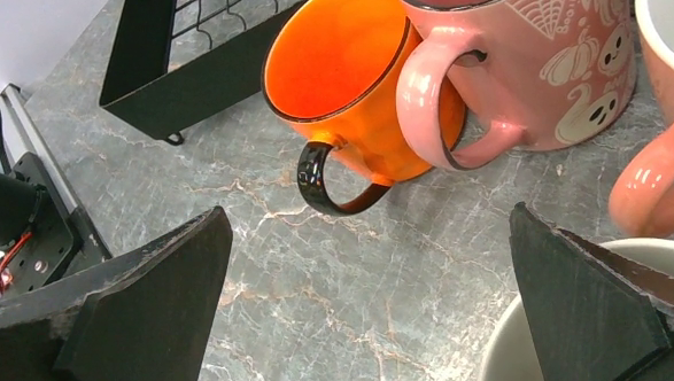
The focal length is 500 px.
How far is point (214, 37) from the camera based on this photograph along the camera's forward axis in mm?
459

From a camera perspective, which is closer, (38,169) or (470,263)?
(470,263)

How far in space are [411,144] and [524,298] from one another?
0.072 m

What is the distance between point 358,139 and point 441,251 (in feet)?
0.248

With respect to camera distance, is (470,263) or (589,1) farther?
(470,263)

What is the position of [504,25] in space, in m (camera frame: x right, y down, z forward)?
(0.058, -0.057, 0.165)

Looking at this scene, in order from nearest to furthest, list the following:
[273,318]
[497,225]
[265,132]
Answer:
[497,225] < [273,318] < [265,132]

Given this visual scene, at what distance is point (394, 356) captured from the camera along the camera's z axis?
25.4 cm

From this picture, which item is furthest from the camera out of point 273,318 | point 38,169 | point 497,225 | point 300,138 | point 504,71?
point 38,169

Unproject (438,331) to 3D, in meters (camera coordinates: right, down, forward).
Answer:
(0.050, 0.069, 0.247)

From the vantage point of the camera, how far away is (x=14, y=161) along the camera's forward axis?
1.957 feet

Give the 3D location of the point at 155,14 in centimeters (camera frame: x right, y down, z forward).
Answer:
(-16.7, -16.3, 46.2)

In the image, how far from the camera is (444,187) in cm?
27.5

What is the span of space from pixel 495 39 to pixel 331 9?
127 mm

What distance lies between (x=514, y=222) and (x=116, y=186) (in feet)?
1.328

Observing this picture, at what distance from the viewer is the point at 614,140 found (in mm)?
233

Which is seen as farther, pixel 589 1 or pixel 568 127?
pixel 568 127

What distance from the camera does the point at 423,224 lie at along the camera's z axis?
27.4 centimetres

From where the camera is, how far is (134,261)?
0.342 feet

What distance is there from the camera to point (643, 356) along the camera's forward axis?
7.4cm

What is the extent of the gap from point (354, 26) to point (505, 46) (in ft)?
0.412

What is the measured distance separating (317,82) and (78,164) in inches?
13.38

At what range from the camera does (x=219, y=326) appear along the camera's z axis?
327 mm
